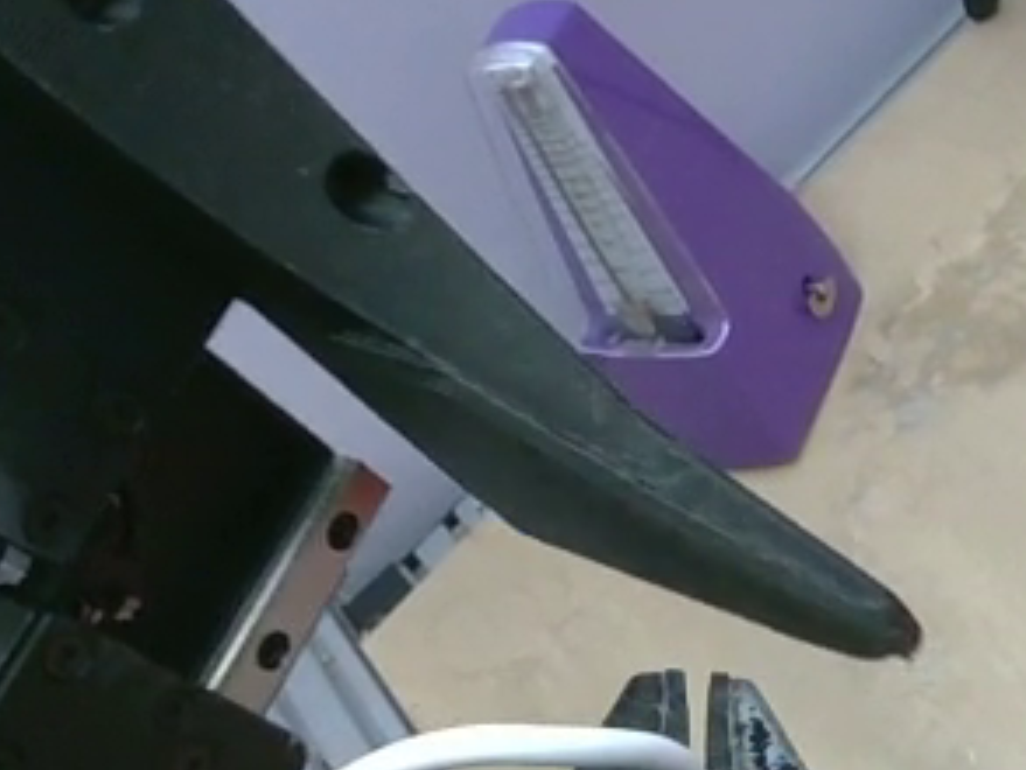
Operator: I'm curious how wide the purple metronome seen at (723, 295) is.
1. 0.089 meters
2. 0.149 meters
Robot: 1
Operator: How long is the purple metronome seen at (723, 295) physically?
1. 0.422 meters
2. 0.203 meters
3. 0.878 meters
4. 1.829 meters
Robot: 2
